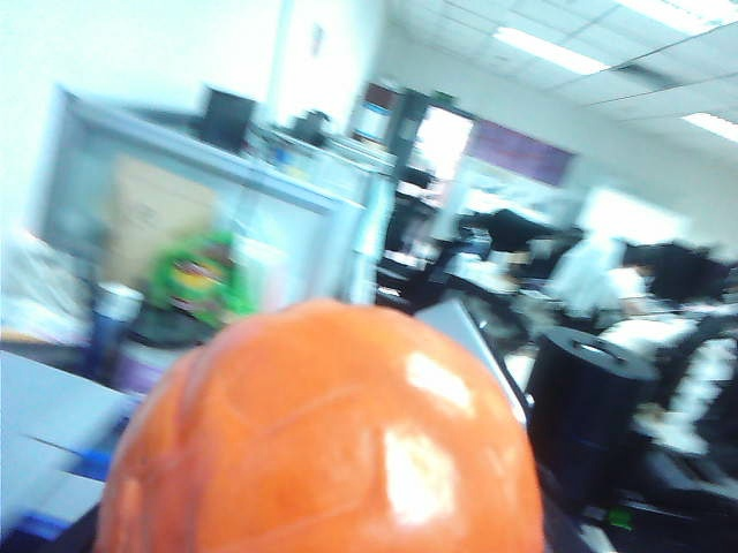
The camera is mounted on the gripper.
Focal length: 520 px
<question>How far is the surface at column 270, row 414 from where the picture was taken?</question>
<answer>6.6 centimetres</answer>
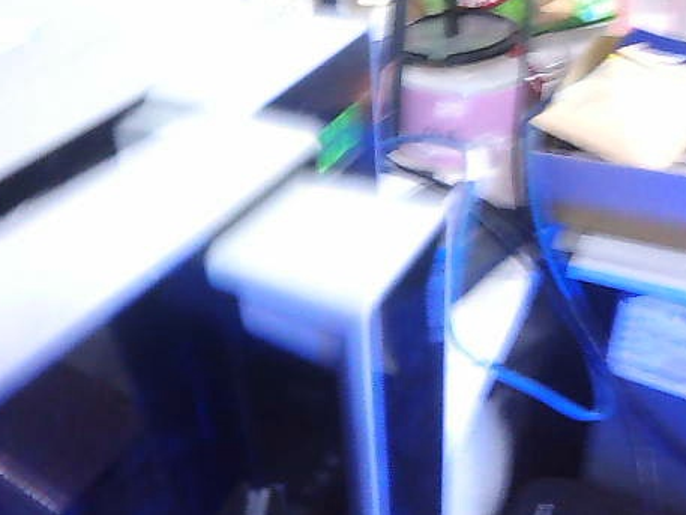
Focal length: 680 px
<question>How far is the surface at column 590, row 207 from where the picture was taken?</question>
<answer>52.2 centimetres</answer>
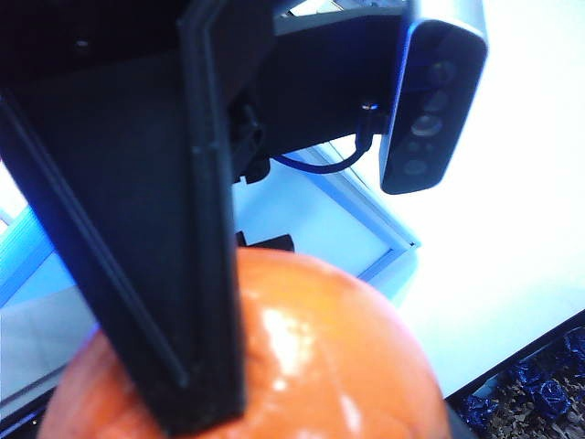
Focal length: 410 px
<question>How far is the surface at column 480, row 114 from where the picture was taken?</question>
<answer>90.4 centimetres</answer>
